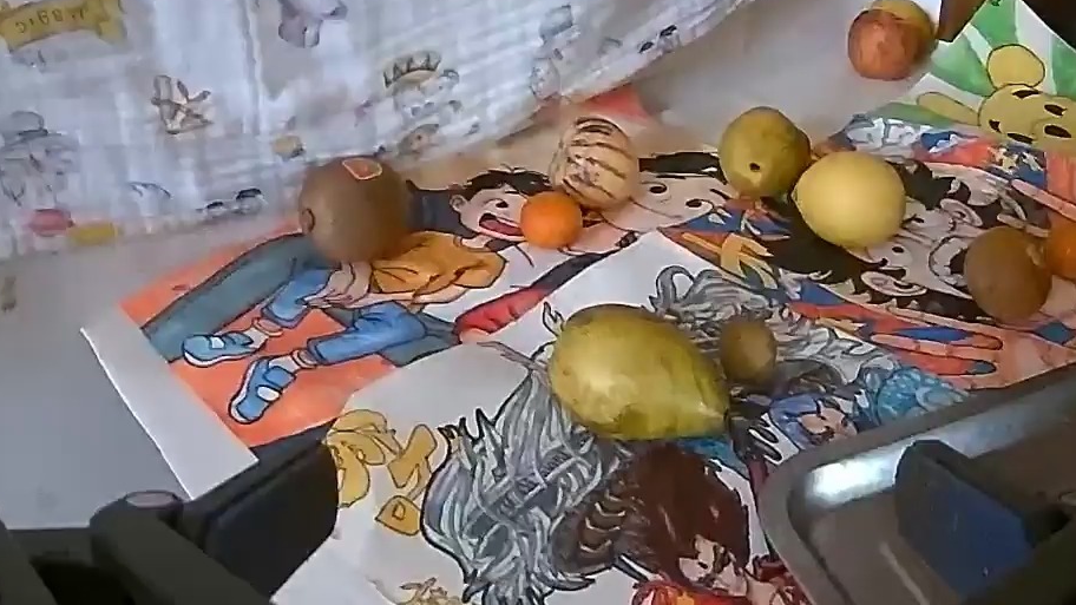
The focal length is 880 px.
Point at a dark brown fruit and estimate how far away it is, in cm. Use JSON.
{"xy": [356, 206], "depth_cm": 44.0}
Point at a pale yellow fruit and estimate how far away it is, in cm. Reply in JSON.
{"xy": [847, 196], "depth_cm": 47.5}
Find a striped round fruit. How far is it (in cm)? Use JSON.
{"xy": [592, 164], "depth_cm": 50.1}
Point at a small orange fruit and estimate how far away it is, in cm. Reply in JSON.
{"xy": [552, 217], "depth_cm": 47.6}
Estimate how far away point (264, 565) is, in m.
0.106
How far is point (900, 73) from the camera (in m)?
0.741
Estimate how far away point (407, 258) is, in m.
0.466
